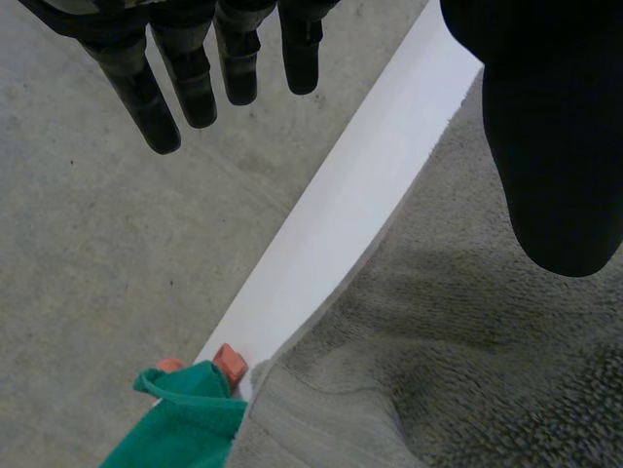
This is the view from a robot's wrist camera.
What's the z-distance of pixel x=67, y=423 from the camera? 21.6 in
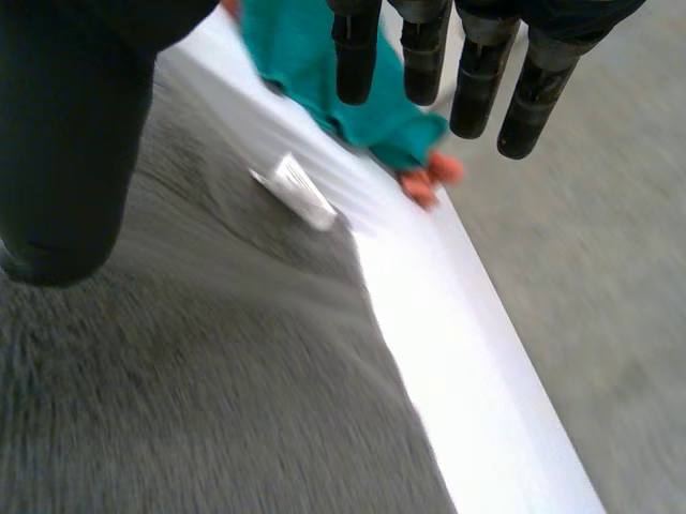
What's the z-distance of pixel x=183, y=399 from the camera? 6.3 in
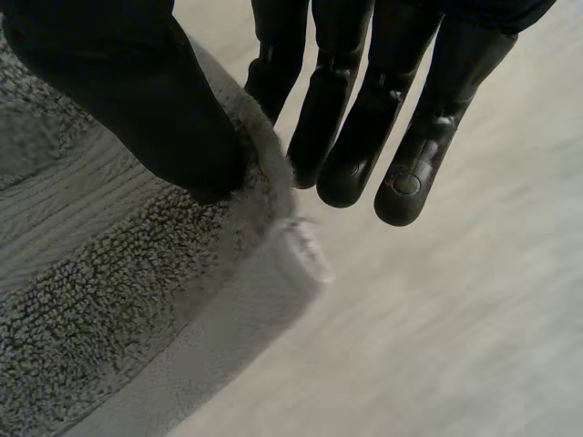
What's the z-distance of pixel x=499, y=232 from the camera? 22.7 in
